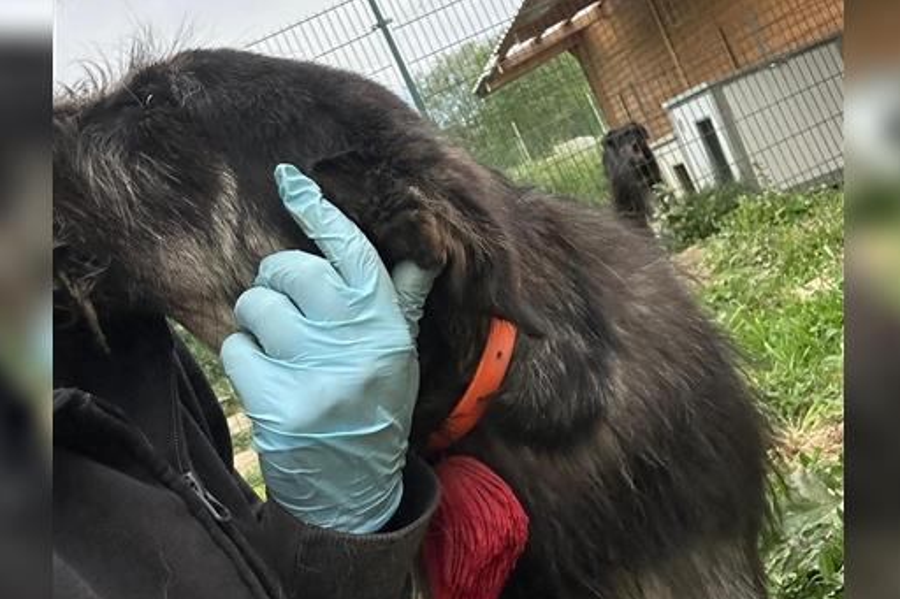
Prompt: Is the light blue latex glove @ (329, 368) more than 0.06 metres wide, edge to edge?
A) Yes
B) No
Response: A

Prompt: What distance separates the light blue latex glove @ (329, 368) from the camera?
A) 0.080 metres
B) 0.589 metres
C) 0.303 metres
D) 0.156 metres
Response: B

